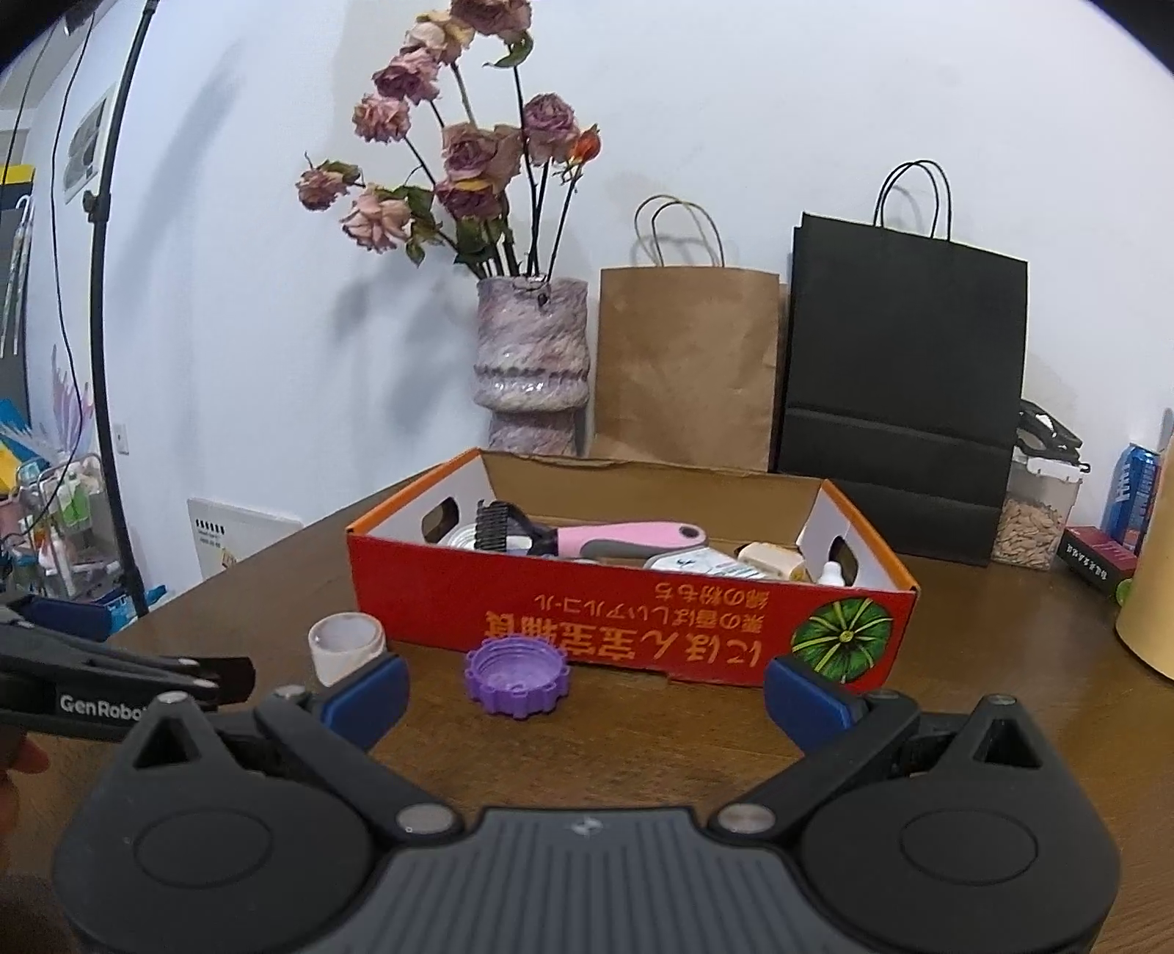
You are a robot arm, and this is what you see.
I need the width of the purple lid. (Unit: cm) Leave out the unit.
5.4
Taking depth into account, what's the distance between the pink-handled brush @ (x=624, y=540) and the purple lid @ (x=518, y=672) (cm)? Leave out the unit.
14.5
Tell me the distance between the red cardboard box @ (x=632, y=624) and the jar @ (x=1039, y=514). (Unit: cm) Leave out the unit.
49.4
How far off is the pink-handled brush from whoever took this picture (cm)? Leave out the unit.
38.6
